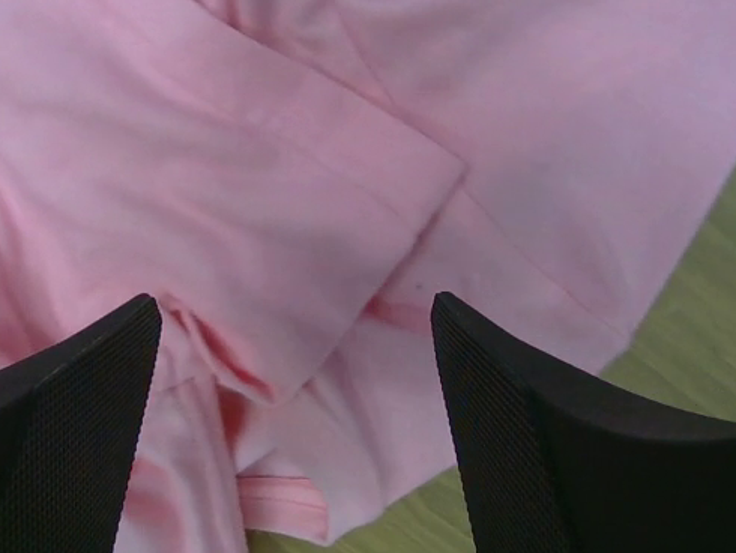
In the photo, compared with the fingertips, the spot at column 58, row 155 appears higher.
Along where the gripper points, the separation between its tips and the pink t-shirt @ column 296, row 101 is 6.7 centimeters.
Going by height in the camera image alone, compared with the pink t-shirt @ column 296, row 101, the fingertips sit lower.
